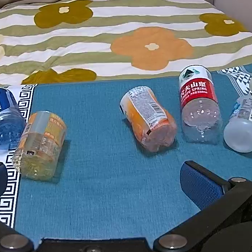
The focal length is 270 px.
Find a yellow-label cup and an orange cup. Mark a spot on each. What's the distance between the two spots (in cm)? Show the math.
Yellow-label cup: pixel (39, 150), depth ≈ 32.4 cm
Orange cup: pixel (148, 119), depth ≈ 35.1 cm
Difference across the image ≈ 14.3 cm
Depth difference = 35.1 − 32.4 = 2.7 cm
Total distance = √(difference across the image² + depth difference²) = √(14.3² + 2.7²) = 14.6 cm
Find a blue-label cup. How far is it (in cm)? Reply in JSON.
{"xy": [0, 118], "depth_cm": 36.0}
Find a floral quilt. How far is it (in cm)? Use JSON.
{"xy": [63, 32], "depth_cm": 102.4}
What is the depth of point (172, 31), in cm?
98.7
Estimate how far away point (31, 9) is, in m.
1.186
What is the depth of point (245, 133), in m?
0.332
